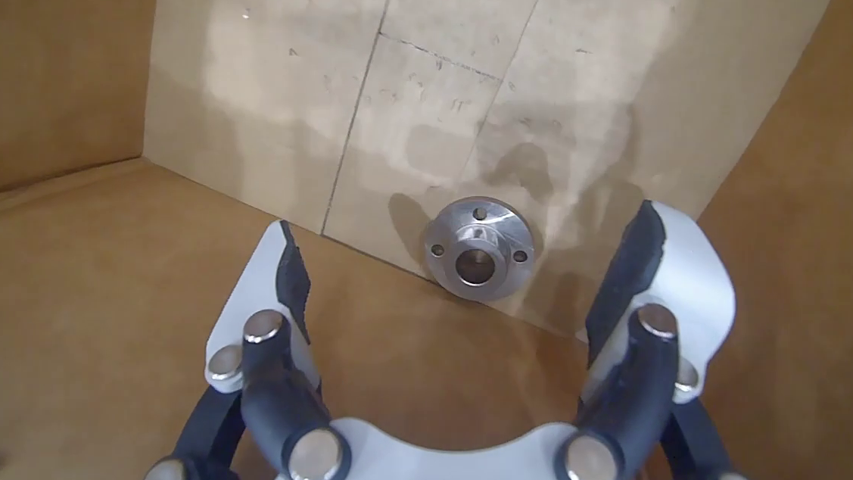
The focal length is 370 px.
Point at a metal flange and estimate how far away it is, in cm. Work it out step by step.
Position in the image: (480, 252)
Edges: (424, 249), (533, 249)
Size in pixels = 533 - 424 = 109 px
Real size ≈ 5.6 cm
Depth = focal length × real size / size in pixels = 370 × 5.6 / 109 = 19.0 cm
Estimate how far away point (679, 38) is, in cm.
14.9
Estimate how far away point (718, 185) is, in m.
0.164
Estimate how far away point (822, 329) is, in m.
0.092
